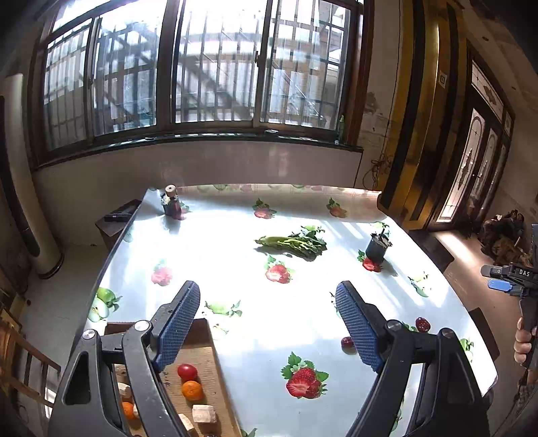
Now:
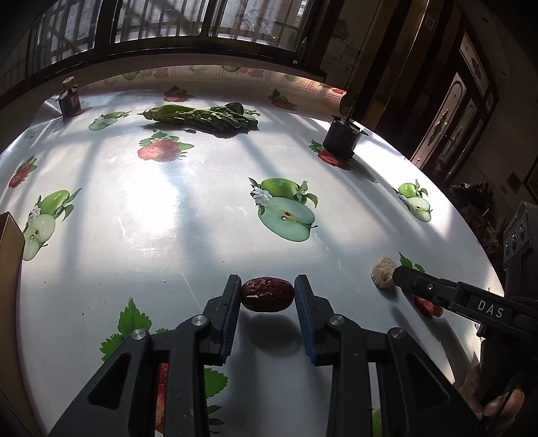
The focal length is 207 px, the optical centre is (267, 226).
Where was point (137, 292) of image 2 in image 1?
[293, 349]
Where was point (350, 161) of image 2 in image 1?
[381, 263]
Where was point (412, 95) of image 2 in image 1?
[436, 157]
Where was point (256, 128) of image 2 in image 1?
[325, 248]
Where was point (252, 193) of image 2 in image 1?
[332, 301]
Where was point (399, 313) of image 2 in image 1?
hidden
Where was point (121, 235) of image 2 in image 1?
[279, 326]
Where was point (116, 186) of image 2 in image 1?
[264, 300]
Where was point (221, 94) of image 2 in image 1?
[293, 206]
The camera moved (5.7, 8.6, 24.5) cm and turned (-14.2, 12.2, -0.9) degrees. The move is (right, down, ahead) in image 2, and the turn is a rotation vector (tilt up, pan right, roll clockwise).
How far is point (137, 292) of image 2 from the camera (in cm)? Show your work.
Same point in image 1: (293, 349)
Lens distortion: too large to triangulate
Estimated depth ~ 11.4 cm
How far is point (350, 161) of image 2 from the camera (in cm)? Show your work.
Same point in image 1: (381, 263)
Lens distortion: too large to triangulate
Estimated depth ~ 33.7 cm
